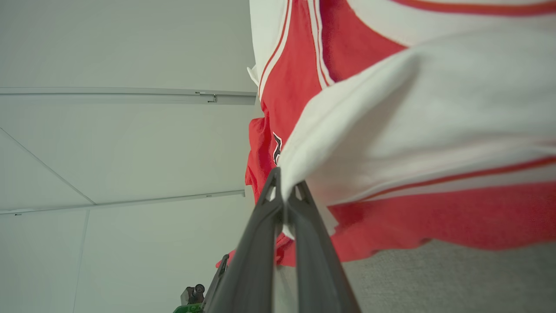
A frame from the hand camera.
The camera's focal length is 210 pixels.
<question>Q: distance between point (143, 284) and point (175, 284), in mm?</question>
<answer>158 millimetres</answer>
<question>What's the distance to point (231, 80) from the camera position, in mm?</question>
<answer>That's 754 millimetres.</answer>
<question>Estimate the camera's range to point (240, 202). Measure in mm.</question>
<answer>Roughly 1480 millimetres.</answer>
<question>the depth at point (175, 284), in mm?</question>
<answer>Maybe 1131 millimetres.</answer>
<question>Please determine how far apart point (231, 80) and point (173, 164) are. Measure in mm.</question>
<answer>Just about 572 millimetres.</answer>
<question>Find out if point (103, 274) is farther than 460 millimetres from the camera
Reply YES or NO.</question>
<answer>YES</answer>
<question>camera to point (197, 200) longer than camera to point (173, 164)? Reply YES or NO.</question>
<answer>YES</answer>
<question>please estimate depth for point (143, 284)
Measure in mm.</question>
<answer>1083 millimetres or so.</answer>
